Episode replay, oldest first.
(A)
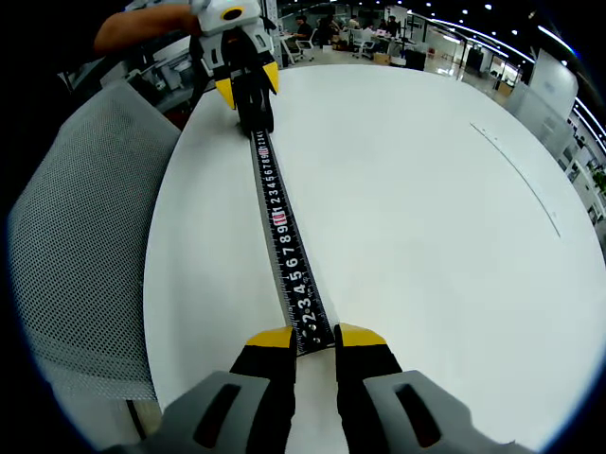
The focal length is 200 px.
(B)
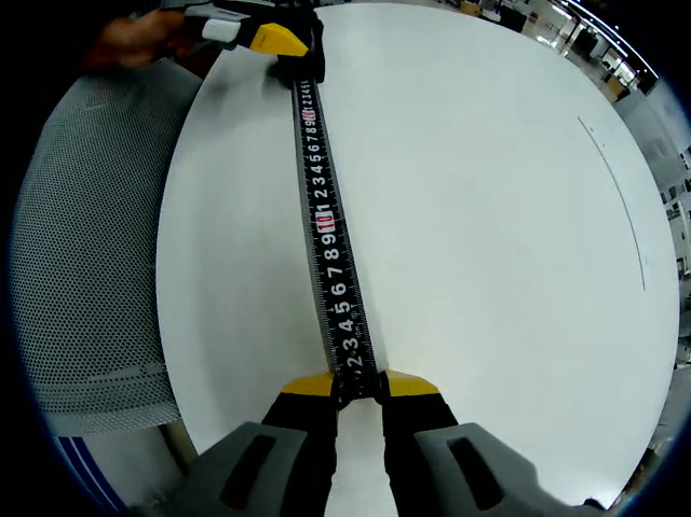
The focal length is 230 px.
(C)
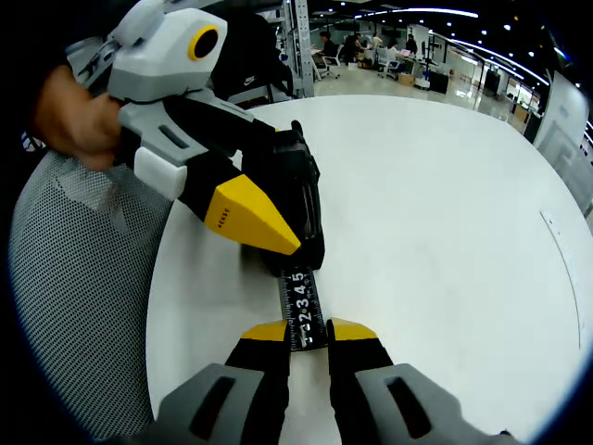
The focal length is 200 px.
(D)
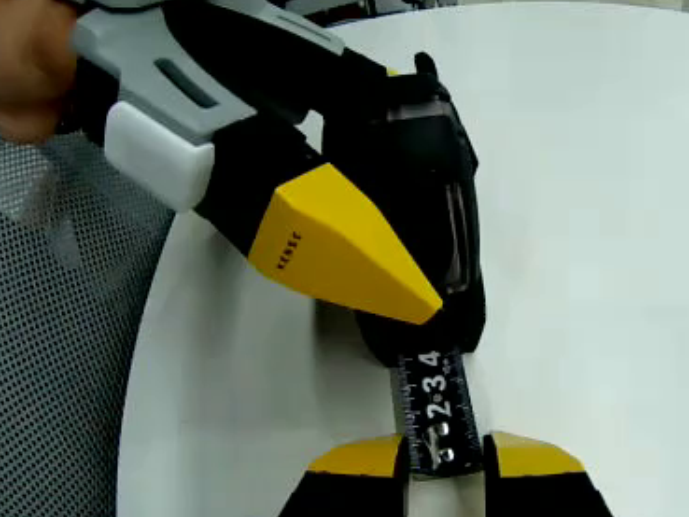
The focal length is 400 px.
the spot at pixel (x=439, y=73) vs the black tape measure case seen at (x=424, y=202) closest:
black tape measure case seen at (x=424, y=202)
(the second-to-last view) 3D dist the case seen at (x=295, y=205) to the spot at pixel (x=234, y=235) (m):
0.038
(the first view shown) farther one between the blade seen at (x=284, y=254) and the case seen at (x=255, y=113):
case
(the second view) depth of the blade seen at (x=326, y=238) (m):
0.127
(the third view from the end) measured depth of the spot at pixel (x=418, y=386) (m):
0.087
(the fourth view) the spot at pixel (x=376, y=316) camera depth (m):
0.135
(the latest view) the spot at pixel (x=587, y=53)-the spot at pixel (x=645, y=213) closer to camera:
spot at pixel (x=645, y=213)
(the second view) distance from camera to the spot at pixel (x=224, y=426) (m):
0.121
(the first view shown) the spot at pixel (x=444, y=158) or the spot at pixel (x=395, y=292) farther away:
spot at pixel (x=444, y=158)
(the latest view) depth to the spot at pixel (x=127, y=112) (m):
0.090
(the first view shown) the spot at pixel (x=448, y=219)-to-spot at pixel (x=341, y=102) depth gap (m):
0.133
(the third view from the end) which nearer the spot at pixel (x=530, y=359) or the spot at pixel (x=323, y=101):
spot at pixel (x=530, y=359)
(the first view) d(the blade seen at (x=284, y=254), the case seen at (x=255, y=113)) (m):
0.193
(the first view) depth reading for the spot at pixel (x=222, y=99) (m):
0.365
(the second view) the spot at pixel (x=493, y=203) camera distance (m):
0.147
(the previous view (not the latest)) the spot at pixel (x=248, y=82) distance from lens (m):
0.691
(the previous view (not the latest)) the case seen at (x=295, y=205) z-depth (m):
0.111
